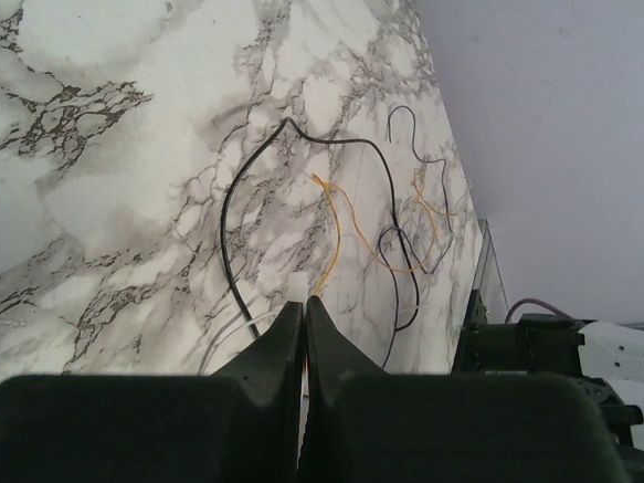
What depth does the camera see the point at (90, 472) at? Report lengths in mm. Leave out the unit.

29

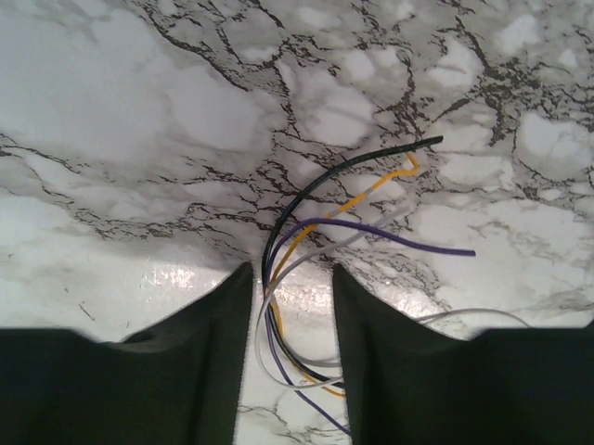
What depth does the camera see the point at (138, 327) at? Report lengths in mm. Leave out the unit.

155

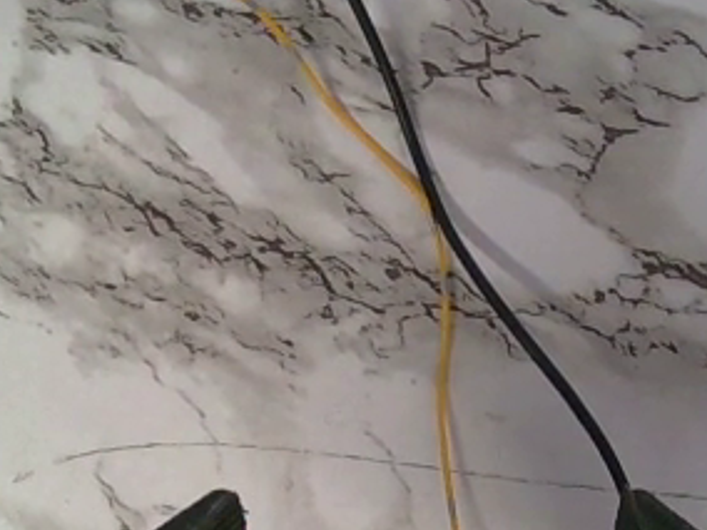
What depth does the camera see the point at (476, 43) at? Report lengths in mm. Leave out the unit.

218

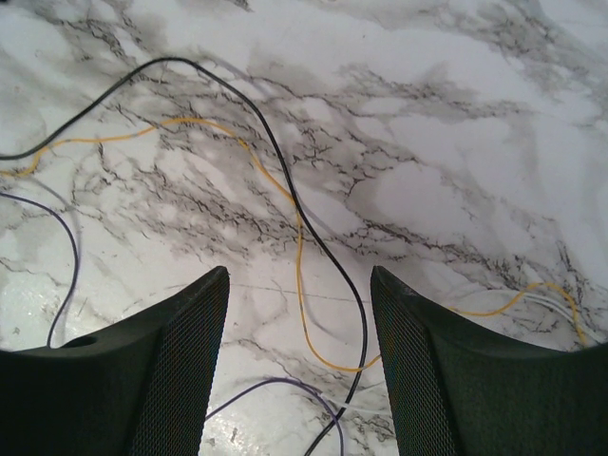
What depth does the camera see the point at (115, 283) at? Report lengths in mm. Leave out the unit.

238

